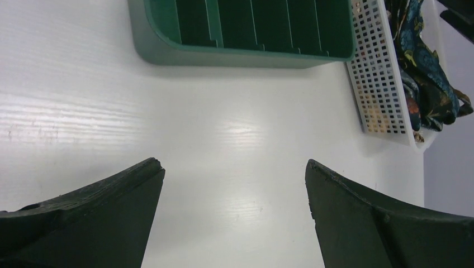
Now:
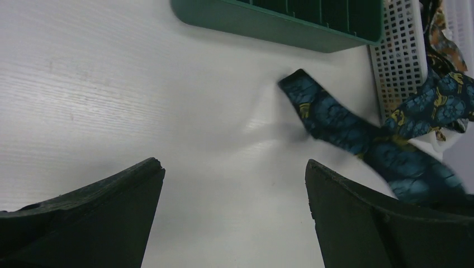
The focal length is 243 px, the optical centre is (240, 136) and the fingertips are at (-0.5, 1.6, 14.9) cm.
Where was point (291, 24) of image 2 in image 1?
[262, 55]
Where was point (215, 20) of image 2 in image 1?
[184, 60]
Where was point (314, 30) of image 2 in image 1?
[286, 57]
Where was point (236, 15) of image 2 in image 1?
[205, 55]
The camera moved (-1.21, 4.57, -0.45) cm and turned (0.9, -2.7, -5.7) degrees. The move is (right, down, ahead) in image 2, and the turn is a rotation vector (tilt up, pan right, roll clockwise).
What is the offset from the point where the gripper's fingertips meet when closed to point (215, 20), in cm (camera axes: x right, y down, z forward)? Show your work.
Same point in image 1: (184, 60)
Lens distortion: small
Without the rotation = (184, 60) rotated by (-0.9, 2.7, 5.7) degrees = (204, 60)
Disparity in y = 60 - 20 = 40 px
Pixels from centre = 60 - 136 = -76 px
Depth = (focal length * move down - pixels from centre * move ahead) / disparity = (243 * 4.57 - (-76) * (-0.45)) / 40 = (1110.51 - 34.2) / 40 = 1076.31 / 40 = 26.9 cm
Right of the camera = (x - centre x) * depth / focal length = (215 - 240) * 26.9 / 243 = -2.8 cm
Down from the camera = (y - centre y) * depth / focal length = (20 - 136) * 26.9 / 243 = -12.8 cm
Offset = (right, down, depth) - fingertips = (-2.8, -12.8, 26.9) - (-0.5, 1.6, 14.9) = (-2.3, -14.4, 12.0) cm
Between the fingers? no
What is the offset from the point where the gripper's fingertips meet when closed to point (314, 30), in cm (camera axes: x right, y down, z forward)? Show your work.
Same point in image 1: (286, 57)
Lens distortion: small
Without the rotation = (286, 57) rotated by (-0.9, 2.7, 5.7) degrees = (305, 66)
Disparity in y = 66 - 30 = 36 px
Pixels from centre = 66 - 136 = -70 px
Depth = (focal length * move down - pixels from centre * move ahead) / disparity = (243 * 4.57 - (-70) * (-0.45)) / 36 = (1110.51 - 31.5) / 36 = 1079.01 / 36 = 30.0 cm
Right of the camera: about 9.3 cm
Down from the camera: about -13.2 cm
Offset = (right, down, depth) - fingertips = (9.3, -13.2, 30.0) - (-0.5, 1.6, 14.9) = (9.8, -14.8, 15.1) cm
Between the fingers? no
